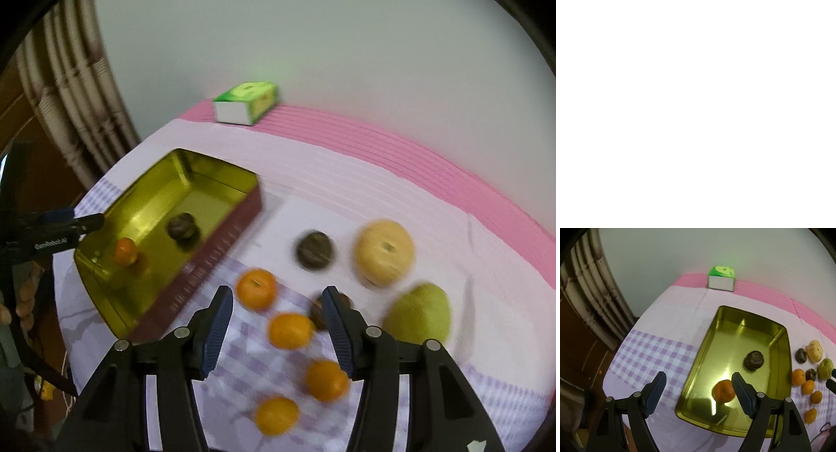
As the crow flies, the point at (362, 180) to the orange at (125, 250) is 34 centimeters.
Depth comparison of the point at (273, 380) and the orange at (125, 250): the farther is the orange at (125, 250).
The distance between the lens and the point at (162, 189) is 31 centimeters.
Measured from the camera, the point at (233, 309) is 21 centimeters away.
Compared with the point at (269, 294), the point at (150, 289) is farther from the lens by 3 centimeters.
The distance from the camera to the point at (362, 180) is 30 centimeters.
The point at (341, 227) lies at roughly 25 centimeters from the camera.
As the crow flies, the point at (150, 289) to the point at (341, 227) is 24 centimeters.
